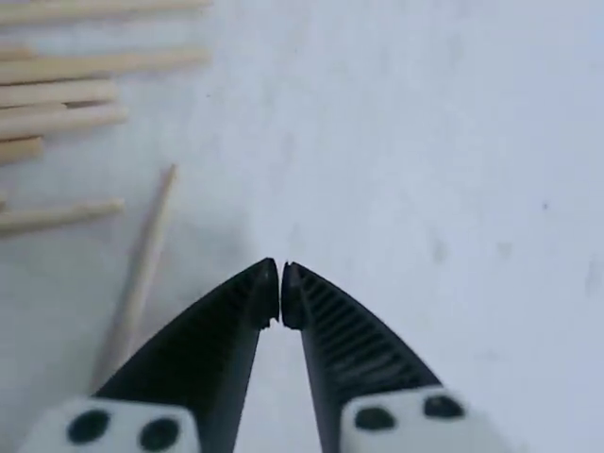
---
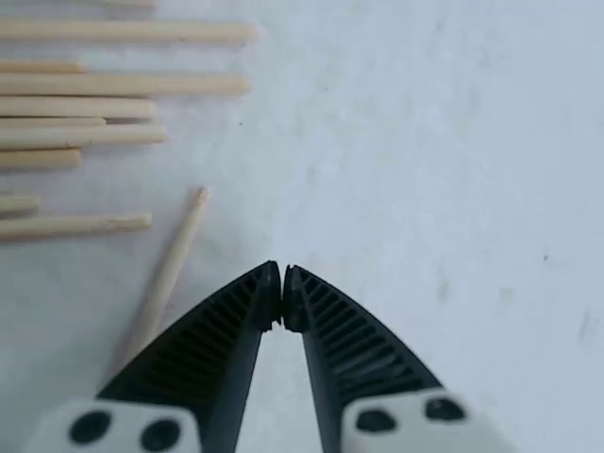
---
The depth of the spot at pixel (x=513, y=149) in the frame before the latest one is 0.20 meters.
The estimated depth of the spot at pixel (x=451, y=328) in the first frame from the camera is 0.19 meters.
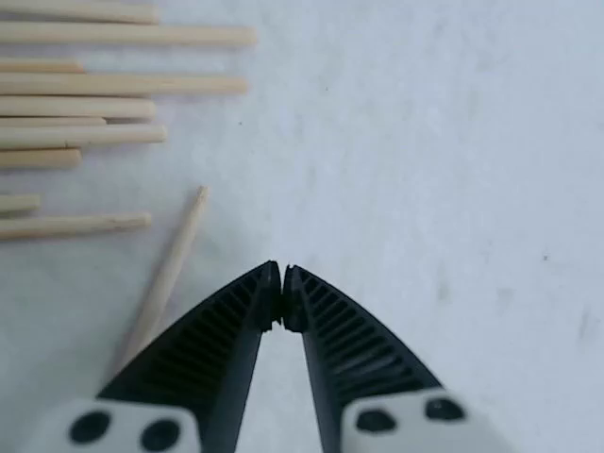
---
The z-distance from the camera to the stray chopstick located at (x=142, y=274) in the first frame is 0.15 meters.
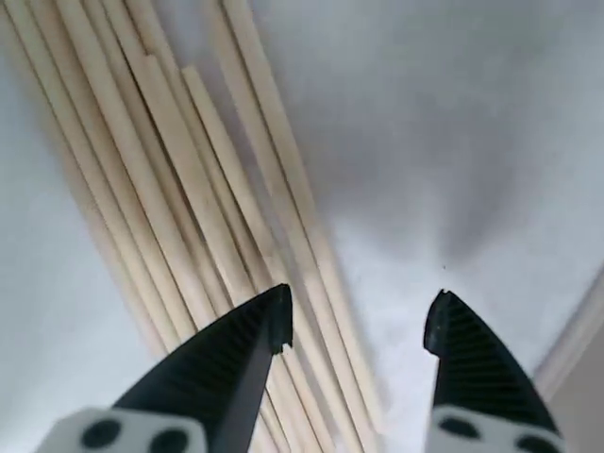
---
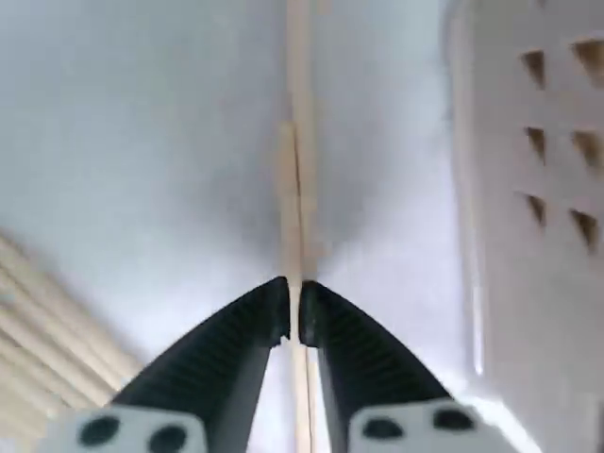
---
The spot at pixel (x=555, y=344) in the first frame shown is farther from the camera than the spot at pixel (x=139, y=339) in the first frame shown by 0.06 meters.
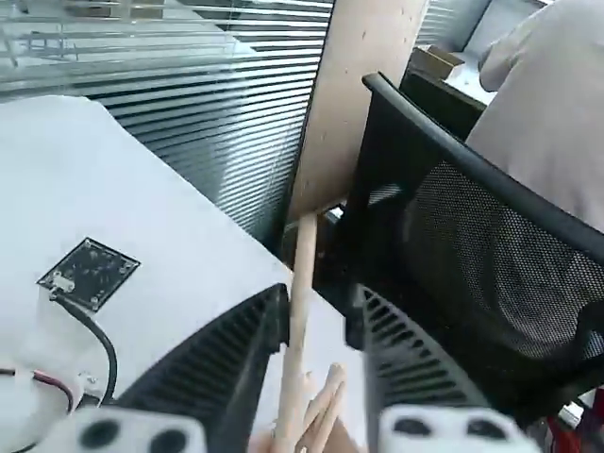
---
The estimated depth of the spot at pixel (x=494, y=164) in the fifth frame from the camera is 0.12 meters.
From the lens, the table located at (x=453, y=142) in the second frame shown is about 0.20 meters away.
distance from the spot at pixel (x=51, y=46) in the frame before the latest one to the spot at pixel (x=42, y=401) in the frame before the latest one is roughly 0.11 meters
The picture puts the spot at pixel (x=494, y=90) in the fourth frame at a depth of 0.12 meters.
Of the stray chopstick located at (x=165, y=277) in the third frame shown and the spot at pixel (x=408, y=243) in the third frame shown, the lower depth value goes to the stray chopstick located at (x=165, y=277) in the third frame shown.
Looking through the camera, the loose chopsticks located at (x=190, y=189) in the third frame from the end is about 0.12 meters away.
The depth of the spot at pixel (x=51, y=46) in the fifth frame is 0.11 meters.
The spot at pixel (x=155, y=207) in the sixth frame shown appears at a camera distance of 0.49 meters.
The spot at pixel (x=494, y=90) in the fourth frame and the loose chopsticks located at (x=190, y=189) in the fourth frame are 0.09 meters apart.
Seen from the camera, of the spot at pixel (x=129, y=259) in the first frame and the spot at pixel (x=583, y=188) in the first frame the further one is the spot at pixel (x=583, y=188) in the first frame.
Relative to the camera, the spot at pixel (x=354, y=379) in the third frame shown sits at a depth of 0.09 meters.
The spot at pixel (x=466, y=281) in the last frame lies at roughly 0.64 meters from the camera.
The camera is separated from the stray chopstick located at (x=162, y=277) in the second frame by 0.15 meters.
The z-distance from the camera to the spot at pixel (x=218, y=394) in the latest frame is 0.09 meters.
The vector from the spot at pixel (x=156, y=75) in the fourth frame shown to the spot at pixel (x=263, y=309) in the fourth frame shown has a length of 0.07 meters.
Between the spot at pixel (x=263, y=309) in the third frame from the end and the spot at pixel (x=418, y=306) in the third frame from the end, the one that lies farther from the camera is the spot at pixel (x=418, y=306) in the third frame from the end.
